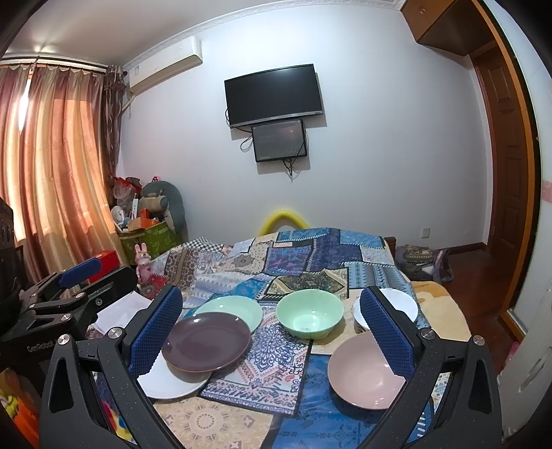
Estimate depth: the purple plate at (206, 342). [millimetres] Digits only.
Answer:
394
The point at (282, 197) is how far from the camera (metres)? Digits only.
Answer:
1.675
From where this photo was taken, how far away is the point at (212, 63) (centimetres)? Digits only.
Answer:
142.0
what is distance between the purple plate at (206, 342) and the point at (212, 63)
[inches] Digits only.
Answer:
80.0
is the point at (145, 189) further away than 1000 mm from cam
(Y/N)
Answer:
Y
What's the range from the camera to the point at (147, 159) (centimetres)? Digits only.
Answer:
179.7
